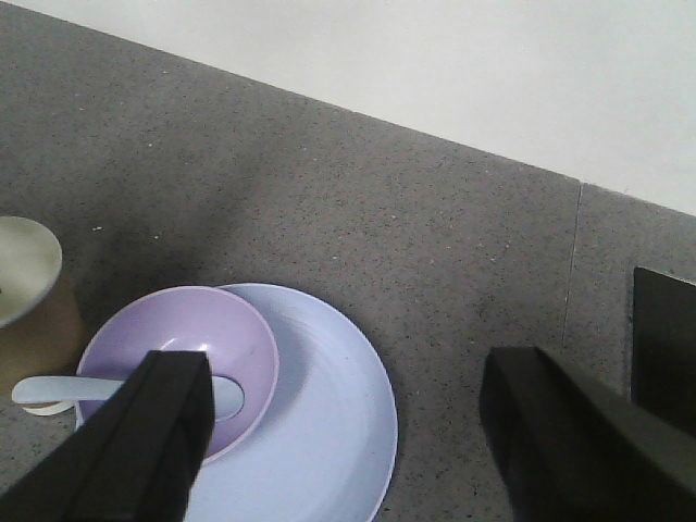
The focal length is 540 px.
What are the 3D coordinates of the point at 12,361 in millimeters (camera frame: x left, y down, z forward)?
(196, 68, 316)

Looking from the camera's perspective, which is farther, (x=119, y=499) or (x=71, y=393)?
(x=71, y=393)

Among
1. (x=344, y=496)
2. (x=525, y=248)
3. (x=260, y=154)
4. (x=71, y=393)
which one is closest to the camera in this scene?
(x=71, y=393)

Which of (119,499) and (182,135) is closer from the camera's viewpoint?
(119,499)

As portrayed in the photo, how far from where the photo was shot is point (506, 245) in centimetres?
54.4

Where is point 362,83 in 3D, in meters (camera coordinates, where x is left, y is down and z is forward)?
(-0.016, -0.185, 0.616)

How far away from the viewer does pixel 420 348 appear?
462mm

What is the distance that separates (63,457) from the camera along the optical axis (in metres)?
0.078

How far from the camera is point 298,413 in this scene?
1.346ft

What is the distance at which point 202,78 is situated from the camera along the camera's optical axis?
2.165ft

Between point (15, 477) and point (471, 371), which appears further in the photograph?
point (471, 371)

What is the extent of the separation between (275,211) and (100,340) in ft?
0.700

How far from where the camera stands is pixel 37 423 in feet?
1.303

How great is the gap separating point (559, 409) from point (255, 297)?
37.0 centimetres

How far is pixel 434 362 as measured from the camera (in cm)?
45.5

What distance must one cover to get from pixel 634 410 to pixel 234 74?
658mm

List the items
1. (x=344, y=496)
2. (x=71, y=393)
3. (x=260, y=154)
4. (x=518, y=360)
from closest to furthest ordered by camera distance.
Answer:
(x=518, y=360)
(x=71, y=393)
(x=344, y=496)
(x=260, y=154)

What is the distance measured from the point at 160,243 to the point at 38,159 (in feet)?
0.564

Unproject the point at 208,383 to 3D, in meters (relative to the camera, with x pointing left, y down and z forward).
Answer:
(0.028, 0.027, 0.106)

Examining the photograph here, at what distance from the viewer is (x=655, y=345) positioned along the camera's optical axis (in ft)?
1.588

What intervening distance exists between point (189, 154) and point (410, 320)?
11.65 inches

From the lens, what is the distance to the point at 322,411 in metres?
0.413

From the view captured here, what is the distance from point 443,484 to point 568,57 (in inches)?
15.76
